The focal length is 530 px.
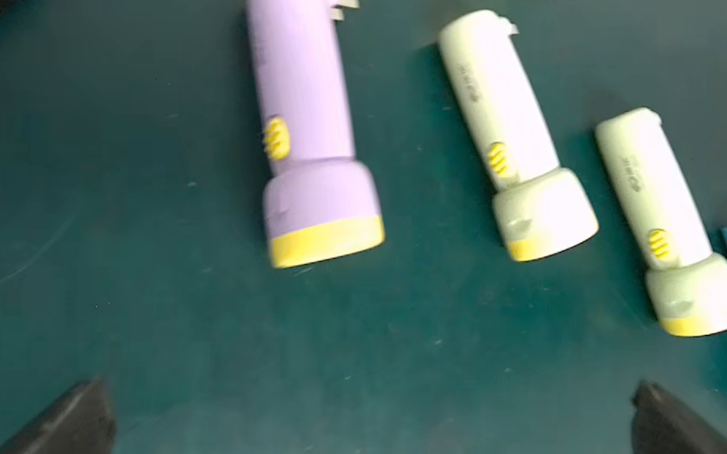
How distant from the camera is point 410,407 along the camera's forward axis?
0.26m

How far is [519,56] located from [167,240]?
0.736 ft

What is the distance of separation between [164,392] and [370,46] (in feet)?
0.57

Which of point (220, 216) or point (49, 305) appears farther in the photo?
point (220, 216)

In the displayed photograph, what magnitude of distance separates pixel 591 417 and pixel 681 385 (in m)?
0.08

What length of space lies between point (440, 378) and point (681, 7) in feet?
1.12

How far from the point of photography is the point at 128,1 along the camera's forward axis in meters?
0.22

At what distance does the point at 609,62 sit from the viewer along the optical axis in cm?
35.0

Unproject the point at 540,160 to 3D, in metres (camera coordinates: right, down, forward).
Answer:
(0.089, -0.032, 0.263)

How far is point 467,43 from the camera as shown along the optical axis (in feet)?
0.87

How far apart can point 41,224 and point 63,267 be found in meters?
0.02

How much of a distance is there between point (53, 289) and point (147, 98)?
7.5cm

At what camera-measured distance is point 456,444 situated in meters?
0.27

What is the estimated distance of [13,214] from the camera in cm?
19.5

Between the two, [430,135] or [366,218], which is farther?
[430,135]

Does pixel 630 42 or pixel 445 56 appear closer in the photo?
pixel 445 56

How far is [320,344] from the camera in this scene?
0.794 feet

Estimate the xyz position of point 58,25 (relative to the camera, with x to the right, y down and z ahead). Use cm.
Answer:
(-12.3, -7.6, 20.4)

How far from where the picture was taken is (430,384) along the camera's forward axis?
0.26m

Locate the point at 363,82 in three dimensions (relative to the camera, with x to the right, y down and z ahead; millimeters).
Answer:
(0, -70, 264)

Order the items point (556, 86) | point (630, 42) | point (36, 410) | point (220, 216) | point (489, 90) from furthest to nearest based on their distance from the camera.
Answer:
point (630, 42)
point (556, 86)
point (489, 90)
point (220, 216)
point (36, 410)

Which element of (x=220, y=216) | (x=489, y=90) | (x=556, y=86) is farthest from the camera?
(x=556, y=86)

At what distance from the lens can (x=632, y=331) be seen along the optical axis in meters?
0.33
